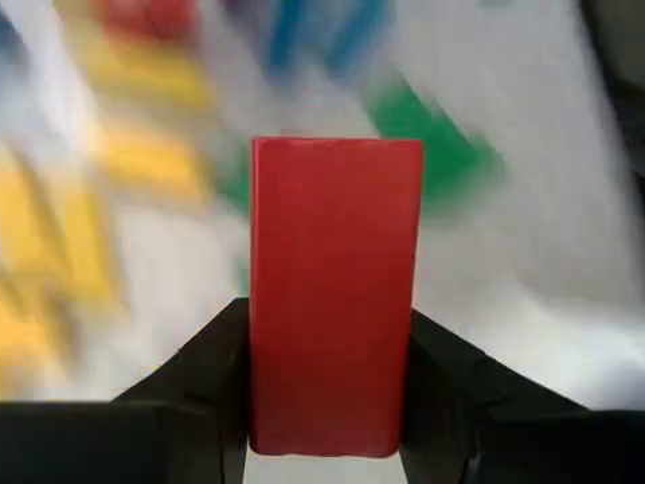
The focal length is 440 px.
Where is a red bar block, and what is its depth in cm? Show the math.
Pixel: (336, 296)
Edge pixels: (334, 456), (337, 138)
Apparent size = sqrt((337 - 334)^2 + (456 - 138)^2) = 318 px
Real size ≈ 5.8 cm
Depth = focal length * real size / apparent size = 440 * 5.8 / 318 = 8.0 cm
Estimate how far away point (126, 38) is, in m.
0.254
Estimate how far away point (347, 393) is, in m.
0.079
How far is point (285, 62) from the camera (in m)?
0.288
